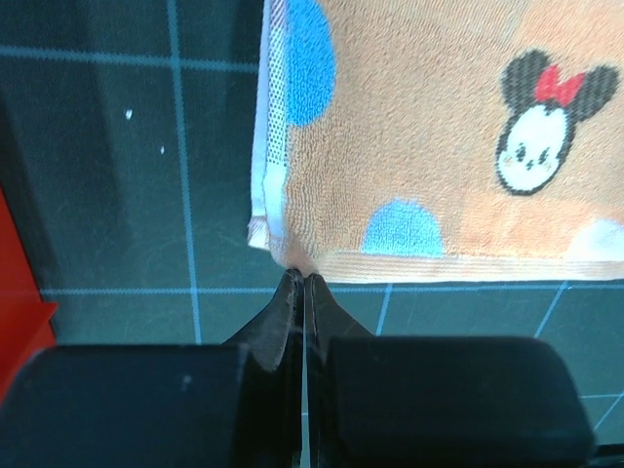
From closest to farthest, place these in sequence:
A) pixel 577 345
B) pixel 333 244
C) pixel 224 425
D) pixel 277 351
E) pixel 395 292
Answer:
pixel 224 425
pixel 277 351
pixel 333 244
pixel 395 292
pixel 577 345

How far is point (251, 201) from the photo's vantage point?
0.574ft

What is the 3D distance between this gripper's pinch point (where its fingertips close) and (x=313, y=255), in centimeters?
1.9

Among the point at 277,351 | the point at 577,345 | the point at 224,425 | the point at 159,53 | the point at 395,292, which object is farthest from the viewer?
the point at 577,345

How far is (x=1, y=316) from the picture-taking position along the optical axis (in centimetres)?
14.6

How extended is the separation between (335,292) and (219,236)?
0.070 m

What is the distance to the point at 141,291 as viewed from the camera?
0.633 ft

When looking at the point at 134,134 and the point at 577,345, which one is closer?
the point at 134,134

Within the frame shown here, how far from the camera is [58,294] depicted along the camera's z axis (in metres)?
0.188

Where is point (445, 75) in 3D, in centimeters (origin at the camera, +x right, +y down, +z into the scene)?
(5.1, -6.2, 14.7)

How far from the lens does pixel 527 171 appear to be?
170 mm

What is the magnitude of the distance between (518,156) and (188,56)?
0.142 meters

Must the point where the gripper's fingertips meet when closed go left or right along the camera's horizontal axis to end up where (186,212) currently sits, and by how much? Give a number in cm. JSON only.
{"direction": "left", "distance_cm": 5.4}

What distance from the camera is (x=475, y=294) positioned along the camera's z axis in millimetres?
223

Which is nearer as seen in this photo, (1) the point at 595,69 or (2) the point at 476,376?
(2) the point at 476,376

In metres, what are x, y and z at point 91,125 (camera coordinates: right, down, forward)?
(-0.088, -0.044, 0.150)

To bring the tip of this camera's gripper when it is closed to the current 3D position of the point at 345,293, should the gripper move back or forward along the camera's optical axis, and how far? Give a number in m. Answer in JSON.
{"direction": "forward", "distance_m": 0.061}

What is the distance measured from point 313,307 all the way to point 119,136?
11.0 cm

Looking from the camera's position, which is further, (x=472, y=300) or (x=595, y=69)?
(x=472, y=300)

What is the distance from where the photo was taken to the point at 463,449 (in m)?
0.029

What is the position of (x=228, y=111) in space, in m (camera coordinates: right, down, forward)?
(-0.034, -0.050, 0.154)

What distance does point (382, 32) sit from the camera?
0.451 feet

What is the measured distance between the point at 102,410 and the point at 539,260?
0.212 meters

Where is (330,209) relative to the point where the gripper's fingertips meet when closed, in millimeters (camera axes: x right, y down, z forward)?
(10, -29, 11)

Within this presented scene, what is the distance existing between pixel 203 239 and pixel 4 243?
0.078 m

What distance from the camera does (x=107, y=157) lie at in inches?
6.18

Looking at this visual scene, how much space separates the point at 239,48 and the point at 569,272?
0.649ft
